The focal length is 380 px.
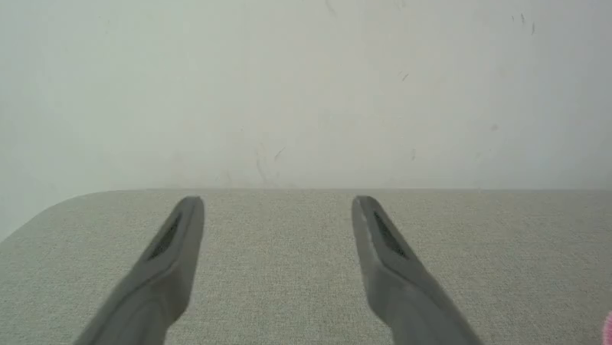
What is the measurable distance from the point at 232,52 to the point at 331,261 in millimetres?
388

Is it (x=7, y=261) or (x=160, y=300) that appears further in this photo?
(x=7, y=261)

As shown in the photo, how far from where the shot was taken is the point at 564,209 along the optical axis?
438 millimetres

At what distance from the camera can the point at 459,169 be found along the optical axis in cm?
66.0

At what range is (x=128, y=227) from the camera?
42.1cm

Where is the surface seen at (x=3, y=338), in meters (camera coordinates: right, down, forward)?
(-0.238, 0.131, 0.277)

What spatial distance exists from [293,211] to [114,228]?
20.7 cm

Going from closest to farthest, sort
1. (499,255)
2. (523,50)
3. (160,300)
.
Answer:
(160,300), (499,255), (523,50)

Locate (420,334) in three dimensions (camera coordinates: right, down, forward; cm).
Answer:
(2.1, 2.9, 6.8)

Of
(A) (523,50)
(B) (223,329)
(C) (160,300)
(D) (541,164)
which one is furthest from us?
(D) (541,164)

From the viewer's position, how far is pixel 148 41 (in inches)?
23.03

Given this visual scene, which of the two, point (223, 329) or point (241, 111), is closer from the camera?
point (223, 329)

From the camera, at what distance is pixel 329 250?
0.362m

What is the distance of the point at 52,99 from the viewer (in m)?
0.627

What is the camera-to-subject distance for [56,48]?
59.2cm

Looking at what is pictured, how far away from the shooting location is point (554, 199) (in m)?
0.463

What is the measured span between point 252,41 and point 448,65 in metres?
0.304

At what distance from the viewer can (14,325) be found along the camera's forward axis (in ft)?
0.943

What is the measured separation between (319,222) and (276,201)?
0.080m

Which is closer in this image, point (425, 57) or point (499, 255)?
point (499, 255)

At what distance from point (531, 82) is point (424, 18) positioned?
200 millimetres

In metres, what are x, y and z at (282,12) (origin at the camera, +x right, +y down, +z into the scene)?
(-0.036, -0.238, 0.562)

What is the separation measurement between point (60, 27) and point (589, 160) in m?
0.899
